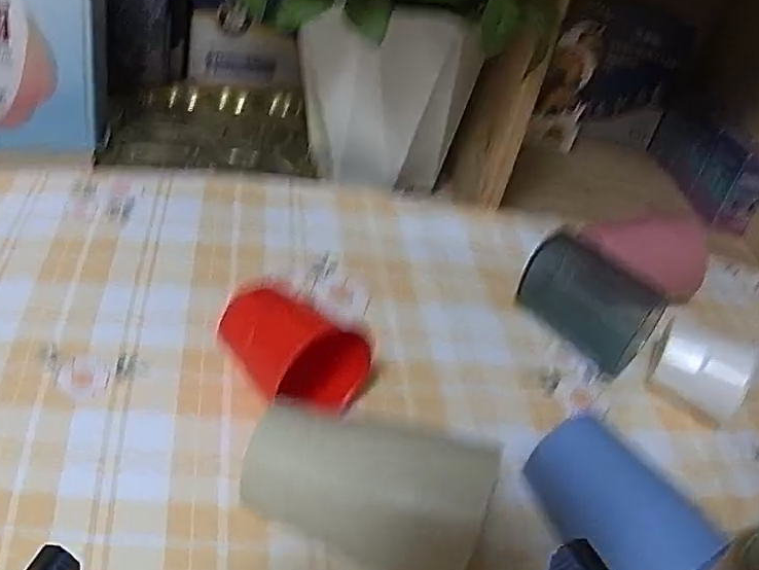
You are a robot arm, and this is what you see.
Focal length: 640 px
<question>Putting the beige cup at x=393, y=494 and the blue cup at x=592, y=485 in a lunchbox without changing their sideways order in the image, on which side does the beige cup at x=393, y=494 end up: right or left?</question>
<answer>left</answer>
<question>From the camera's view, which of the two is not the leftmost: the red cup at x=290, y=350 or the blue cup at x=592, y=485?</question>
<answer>the blue cup</answer>
